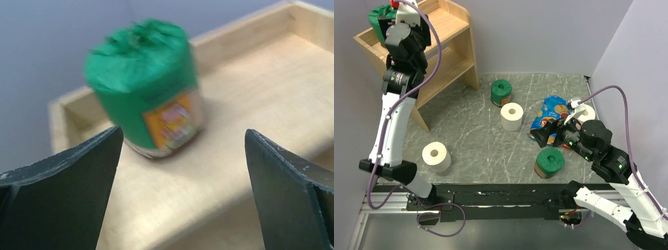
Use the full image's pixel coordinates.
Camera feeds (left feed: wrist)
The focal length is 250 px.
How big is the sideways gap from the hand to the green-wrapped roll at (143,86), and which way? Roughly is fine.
left: 4 centimetres

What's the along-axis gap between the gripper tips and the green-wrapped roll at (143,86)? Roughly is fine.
~6 centimetres

